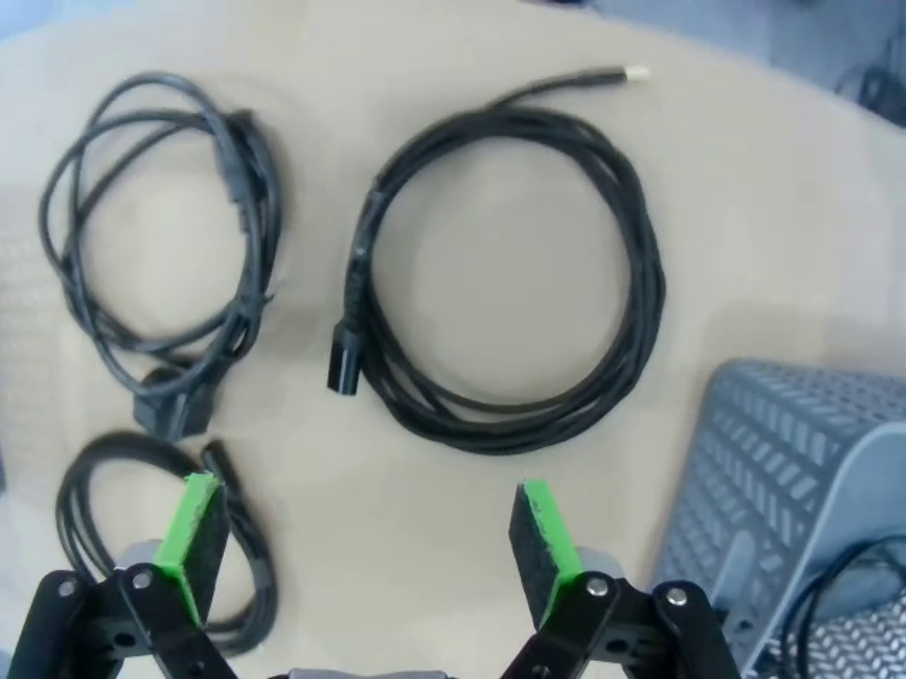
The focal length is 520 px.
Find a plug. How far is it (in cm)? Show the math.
Location: (344, 371)
Opposite edges: (342, 393), (350, 326)
Size in pixels = sqrt((350 - 342)^2 + (393 - 326)^2) = 67 px
Real size ≈ 3.1 cm
Depth = focal length * real size / size in pixels = 520 * 3.1 / 67 = 24.1 cm
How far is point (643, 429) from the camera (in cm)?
26.5
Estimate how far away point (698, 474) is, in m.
0.253
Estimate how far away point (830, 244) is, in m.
0.238
